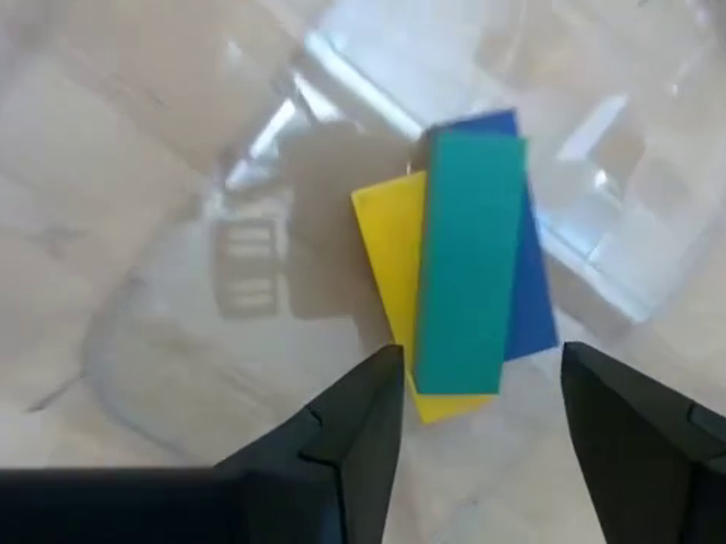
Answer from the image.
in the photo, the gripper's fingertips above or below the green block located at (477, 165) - Below.
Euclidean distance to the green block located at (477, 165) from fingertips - 2.3 inches.
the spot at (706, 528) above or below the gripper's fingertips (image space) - Below.
